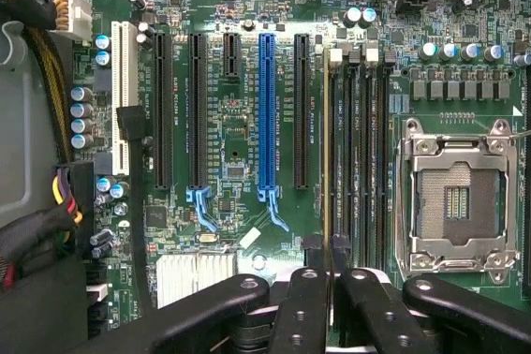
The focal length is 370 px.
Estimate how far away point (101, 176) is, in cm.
21.8
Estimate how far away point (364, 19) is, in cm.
21.5
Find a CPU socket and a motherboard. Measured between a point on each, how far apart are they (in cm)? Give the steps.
CPU socket: pixel (455, 200), depth ~ 22.4 cm
Motherboard: pixel (233, 26), depth ~ 21.9 cm
Difference across the image ~ 17.0 cm
Depth difference = 22.4 - 21.9 = 0.5 cm
Straight-line distance = sqrt(difference across the image**2 + depth difference**2) = sqrt(17.0**2 + 0.5**2) = 17.0 cm
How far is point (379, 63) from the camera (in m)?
0.217
